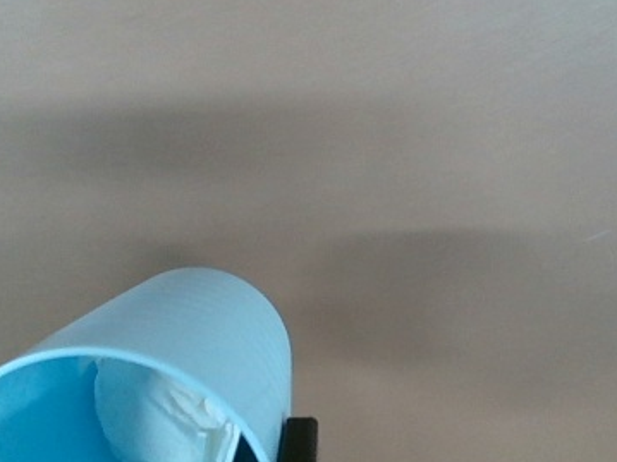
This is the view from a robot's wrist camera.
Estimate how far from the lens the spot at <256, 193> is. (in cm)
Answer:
27.5
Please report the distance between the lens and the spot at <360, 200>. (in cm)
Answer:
27.1
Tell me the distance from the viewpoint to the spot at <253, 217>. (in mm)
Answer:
278
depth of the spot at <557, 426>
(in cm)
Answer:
28.9
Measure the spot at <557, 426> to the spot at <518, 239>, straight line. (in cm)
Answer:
8.7
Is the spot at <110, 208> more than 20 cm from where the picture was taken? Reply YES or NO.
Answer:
YES
